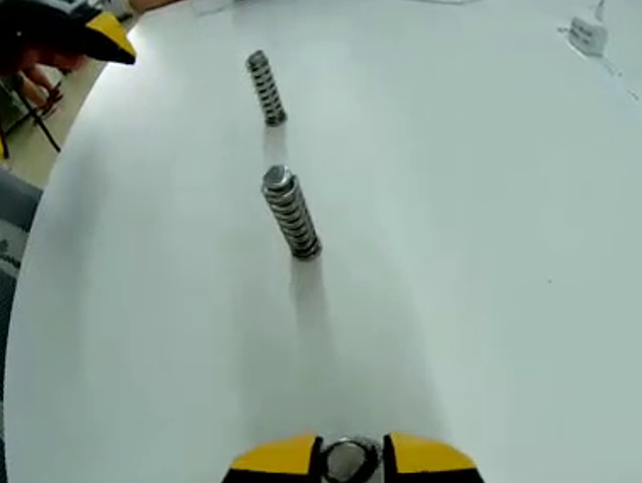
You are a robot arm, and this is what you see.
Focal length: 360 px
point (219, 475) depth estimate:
13.5 centimetres
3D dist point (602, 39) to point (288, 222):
37.1 centimetres
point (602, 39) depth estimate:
23.8 centimetres
